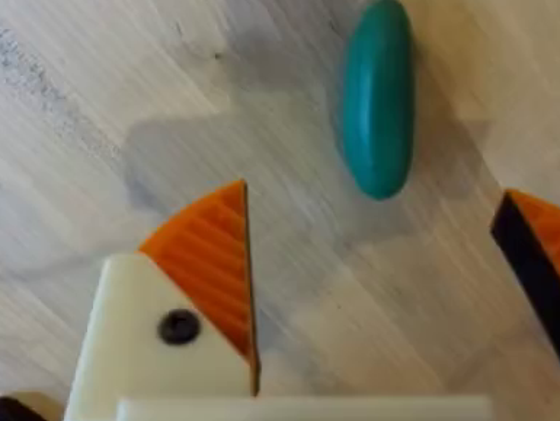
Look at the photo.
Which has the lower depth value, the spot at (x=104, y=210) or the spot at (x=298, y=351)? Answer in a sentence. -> The spot at (x=104, y=210) is the nearer one.
